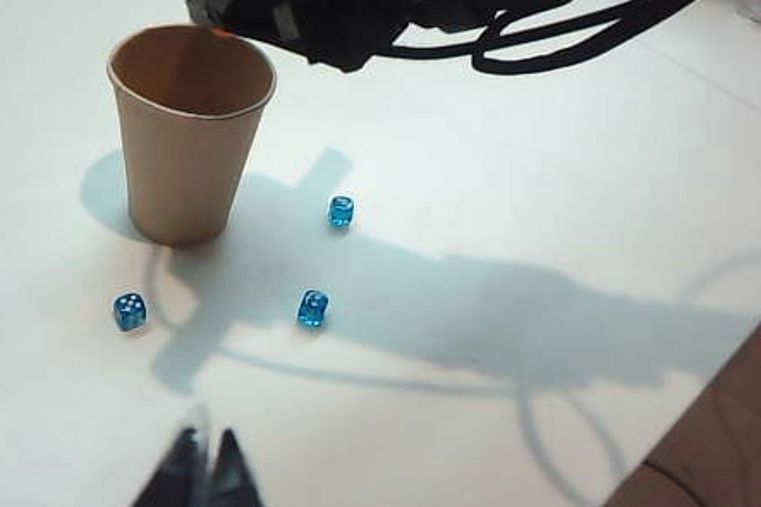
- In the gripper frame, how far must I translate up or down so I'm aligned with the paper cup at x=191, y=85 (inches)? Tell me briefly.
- Go 3.3 inches down.
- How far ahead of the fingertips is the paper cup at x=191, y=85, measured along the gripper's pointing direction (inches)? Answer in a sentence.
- Projected onto the approach axis, the distance from the fingertips to the paper cup at x=191, y=85 comes to 11.6 inches.
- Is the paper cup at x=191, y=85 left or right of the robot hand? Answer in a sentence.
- Relative to the end effector, the paper cup at x=191, y=85 falls on the left.
